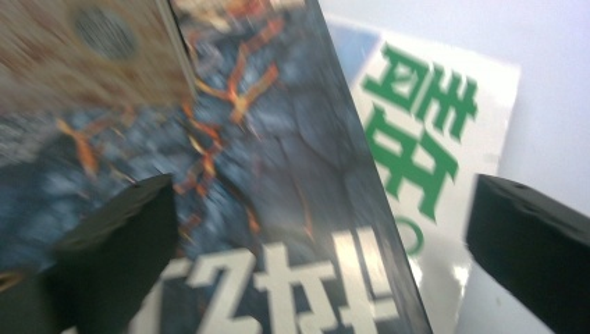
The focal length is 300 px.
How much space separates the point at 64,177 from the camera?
127 millimetres

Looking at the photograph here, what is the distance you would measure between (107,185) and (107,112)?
42 mm

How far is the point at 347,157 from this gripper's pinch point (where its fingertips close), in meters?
0.019

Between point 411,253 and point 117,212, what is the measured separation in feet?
0.308

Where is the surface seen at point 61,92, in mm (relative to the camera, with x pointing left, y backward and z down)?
(109, -141, -35)

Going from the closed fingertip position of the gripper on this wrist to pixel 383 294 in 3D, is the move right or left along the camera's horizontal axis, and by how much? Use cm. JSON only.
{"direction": "right", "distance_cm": 1.9}

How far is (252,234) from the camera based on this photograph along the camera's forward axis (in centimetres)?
10.9

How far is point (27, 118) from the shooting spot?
146 millimetres

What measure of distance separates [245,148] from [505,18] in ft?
0.643

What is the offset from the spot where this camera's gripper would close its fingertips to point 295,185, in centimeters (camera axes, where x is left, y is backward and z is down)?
(0.8, -0.5, 0.1)

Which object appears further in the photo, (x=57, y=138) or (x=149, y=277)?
(x=57, y=138)

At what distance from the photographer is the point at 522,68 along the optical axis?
17.4cm

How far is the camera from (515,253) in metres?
0.067

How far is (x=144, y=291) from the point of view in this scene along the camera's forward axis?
0.230 ft

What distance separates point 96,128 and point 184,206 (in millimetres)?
64

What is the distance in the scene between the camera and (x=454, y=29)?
0.640ft

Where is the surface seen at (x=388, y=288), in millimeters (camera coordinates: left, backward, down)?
(-30, -96, 39)

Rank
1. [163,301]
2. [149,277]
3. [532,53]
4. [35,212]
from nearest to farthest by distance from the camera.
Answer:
[149,277] < [163,301] < [35,212] < [532,53]

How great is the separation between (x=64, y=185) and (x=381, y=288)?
13.1 centimetres

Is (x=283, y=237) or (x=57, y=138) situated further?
(x=57, y=138)

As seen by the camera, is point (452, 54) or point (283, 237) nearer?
point (283, 237)

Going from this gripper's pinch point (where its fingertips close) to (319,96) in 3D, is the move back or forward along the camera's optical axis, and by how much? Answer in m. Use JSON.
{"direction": "forward", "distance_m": 0.028}

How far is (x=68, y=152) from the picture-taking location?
0.439 ft

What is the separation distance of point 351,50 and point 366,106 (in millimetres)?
41

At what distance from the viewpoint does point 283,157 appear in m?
0.124

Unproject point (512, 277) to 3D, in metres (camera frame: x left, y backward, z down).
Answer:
(-0.049, -0.068, 0.025)

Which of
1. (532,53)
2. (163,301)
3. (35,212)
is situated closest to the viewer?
(163,301)
